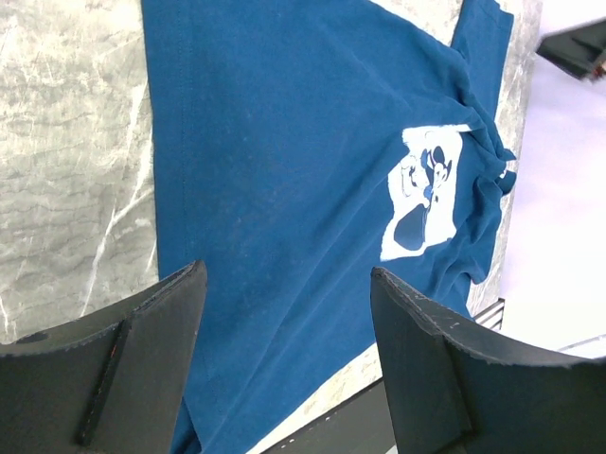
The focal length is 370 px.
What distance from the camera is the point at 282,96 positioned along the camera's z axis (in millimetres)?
272

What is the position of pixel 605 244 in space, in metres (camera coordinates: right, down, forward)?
(0.557, 0.028, 0.671)

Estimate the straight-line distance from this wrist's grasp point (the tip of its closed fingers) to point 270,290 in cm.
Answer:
13.8

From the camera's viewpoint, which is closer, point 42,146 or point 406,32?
point 42,146

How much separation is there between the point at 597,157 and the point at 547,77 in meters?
0.18

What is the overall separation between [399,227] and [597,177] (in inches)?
19.77

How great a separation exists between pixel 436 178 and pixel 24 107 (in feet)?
1.39

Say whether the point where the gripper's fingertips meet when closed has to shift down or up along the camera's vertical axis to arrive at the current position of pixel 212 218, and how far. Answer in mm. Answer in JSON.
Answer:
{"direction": "up", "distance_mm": 25}

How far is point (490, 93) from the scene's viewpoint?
1.834 ft

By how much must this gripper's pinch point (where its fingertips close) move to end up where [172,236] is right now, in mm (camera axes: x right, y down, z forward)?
(-75, -13, 84)

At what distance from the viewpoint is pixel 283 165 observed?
28.0 centimetres

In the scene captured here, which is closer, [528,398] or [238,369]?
[528,398]

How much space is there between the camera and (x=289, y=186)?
0.29 metres

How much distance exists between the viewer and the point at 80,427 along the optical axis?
0.07m

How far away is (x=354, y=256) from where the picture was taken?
0.36 m

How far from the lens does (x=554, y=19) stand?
2.285 ft

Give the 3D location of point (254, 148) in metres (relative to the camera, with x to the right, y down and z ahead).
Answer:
(-0.033, -0.057, 0.262)

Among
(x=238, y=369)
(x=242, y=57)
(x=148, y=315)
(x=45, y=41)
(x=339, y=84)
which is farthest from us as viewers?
(x=339, y=84)

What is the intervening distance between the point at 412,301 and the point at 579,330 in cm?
81.8

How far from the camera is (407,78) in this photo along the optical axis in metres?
0.38

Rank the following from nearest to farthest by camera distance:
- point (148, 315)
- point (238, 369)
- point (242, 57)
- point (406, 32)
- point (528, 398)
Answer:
point (528, 398), point (148, 315), point (242, 57), point (238, 369), point (406, 32)

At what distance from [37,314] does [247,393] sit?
6.46 inches

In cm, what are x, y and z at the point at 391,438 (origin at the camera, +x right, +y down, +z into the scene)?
(12.4, 28.8, 50.5)

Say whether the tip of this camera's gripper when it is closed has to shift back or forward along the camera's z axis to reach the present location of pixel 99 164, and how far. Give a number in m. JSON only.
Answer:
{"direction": "forward", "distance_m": 0.051}

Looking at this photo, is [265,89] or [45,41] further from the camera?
[265,89]

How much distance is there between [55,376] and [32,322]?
16.4 centimetres

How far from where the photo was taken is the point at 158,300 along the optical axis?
0.337 ft
